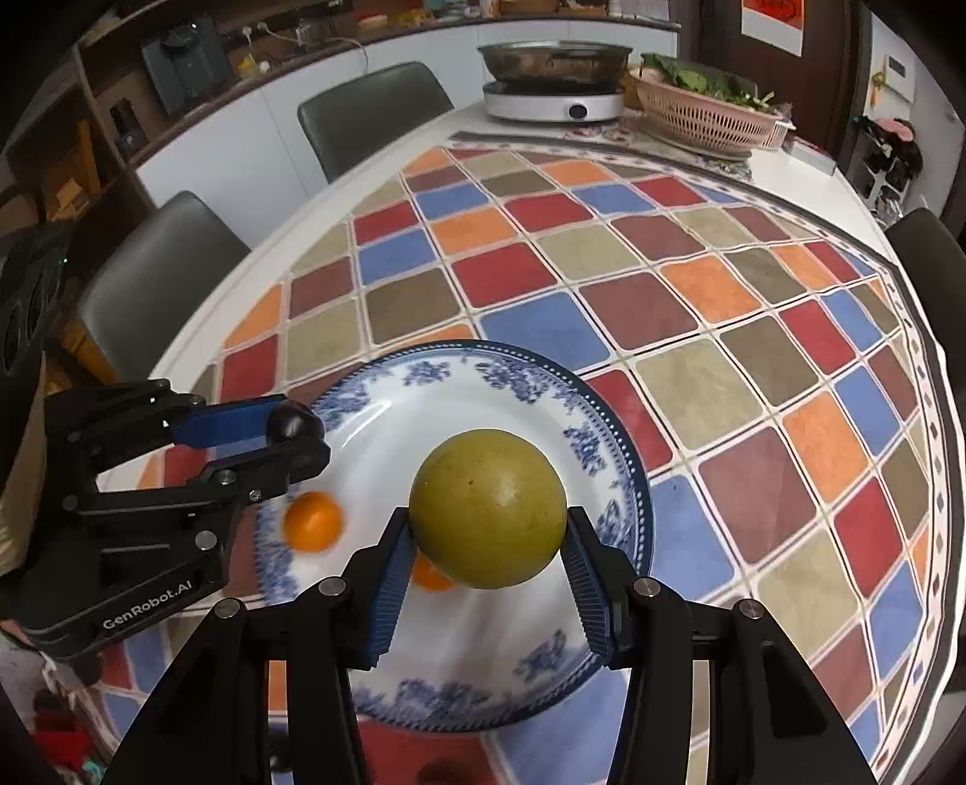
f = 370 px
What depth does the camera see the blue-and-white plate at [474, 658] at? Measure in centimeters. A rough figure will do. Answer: Its depth is about 15 centimeters.
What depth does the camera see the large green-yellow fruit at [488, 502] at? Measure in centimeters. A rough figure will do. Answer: Its depth is about 10 centimeters.
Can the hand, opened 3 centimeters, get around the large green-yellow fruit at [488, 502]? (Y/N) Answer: N
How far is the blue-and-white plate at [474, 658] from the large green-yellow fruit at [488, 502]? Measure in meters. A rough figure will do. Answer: Roughly 0.10 meters.
